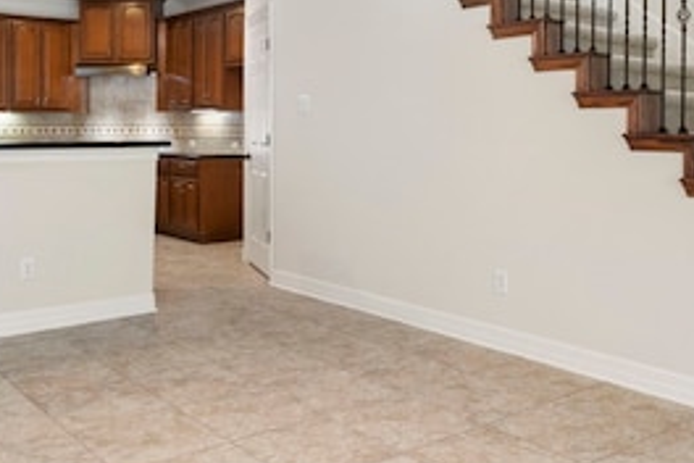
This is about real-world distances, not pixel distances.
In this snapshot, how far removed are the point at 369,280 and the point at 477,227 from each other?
913 millimetres

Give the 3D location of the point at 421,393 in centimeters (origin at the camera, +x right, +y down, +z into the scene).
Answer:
(31, 67, 354)

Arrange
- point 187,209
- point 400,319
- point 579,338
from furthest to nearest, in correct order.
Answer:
1. point 187,209
2. point 400,319
3. point 579,338

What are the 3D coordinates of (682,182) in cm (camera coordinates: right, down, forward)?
(139, -22, 340)

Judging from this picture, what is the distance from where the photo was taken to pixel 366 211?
4.89 meters

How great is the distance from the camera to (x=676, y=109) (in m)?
3.84

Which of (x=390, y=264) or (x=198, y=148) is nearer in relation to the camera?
(x=390, y=264)

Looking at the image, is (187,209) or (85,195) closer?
(85,195)

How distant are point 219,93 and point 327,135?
267 cm

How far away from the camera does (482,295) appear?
168 inches

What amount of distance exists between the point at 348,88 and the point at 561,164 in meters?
1.57

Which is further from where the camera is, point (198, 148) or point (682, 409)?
point (198, 148)

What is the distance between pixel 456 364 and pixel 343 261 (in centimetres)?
133

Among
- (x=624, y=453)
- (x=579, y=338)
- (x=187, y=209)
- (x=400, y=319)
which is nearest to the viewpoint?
(x=624, y=453)

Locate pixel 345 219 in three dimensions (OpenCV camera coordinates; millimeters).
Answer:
(-21, -93, 5038)

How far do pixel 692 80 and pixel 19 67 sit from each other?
6.28m

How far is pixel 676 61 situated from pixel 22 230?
3.75m

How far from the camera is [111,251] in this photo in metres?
4.61

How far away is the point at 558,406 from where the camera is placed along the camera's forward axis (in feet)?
11.2

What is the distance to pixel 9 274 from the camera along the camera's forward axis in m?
4.24

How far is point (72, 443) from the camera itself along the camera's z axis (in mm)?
2902

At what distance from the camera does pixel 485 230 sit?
13.9 feet

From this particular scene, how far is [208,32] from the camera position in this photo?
7415mm
